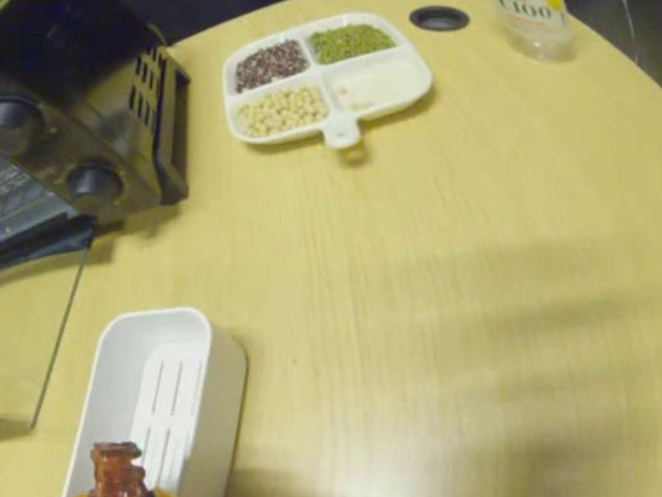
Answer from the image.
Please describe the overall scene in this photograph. The photograph shows a light-coloured tabletop with a curved edge, viewed from above. A divided white dish holding dark, green and pale beans or grains stands near the far side, close to a clear container. A black appliance with its glass door open is on the left, and a white rectangular bin with slots in its base is in the lower left.
500 millimeters — is the toaster oven at (x=13, y=155) closer than that to the camera? Reply YES or NO. YES.
Length of the straight line joining the toaster oven at (x=13, y=155) and point (x=340, y=257)? Roughly is fine. 211 millimeters.
What distance is there between the wooden table at (x=481, y=295) and point (x=422, y=359)? Roughly is fine. 49 millimeters.
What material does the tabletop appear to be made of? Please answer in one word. Wood
Could you estimate how far the wooden table at (x=481, y=295) is from the camera? Roughly is fine. 229 millimeters.
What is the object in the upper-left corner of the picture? A black toaster oven
